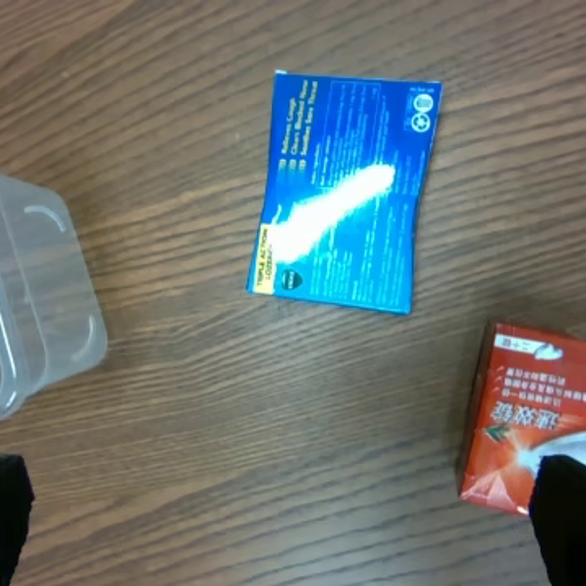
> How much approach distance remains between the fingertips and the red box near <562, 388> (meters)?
0.126
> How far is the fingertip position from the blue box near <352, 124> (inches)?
7.9
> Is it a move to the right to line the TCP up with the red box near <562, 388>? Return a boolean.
True
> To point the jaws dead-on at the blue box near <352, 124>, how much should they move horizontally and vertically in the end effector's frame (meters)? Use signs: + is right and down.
(0.037, -0.038)
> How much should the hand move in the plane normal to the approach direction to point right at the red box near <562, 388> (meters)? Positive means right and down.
(0.129, 0.067)
